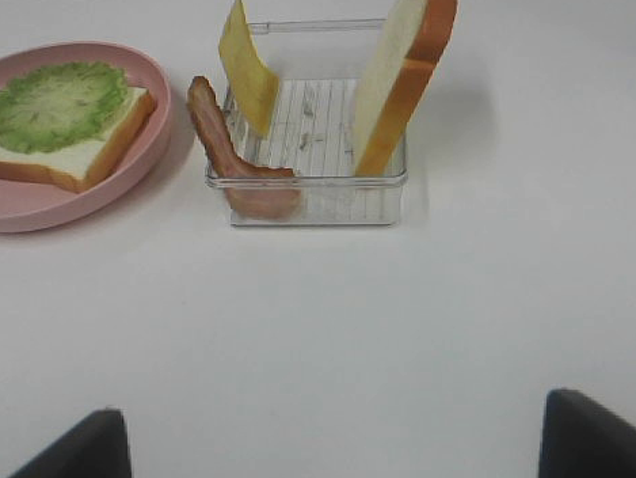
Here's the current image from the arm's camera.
1. Find the left/right offset of the bacon strip relative to the tips of the gripper.
A: left by 3.5 cm
B: right by 3.5 cm
A
2. How far is the bacon strip in front of your fingers, counting only the gripper's forward direction?
A: 34.6 cm
B: 82.9 cm
C: 53.6 cm
D: 128.3 cm
A
